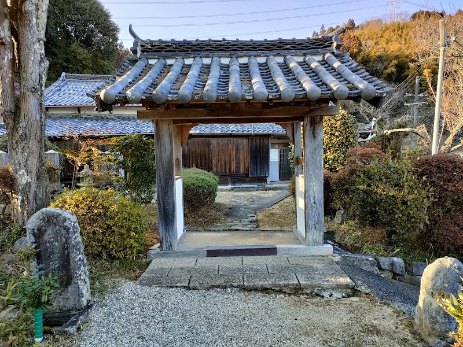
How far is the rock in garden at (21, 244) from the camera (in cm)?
489.5
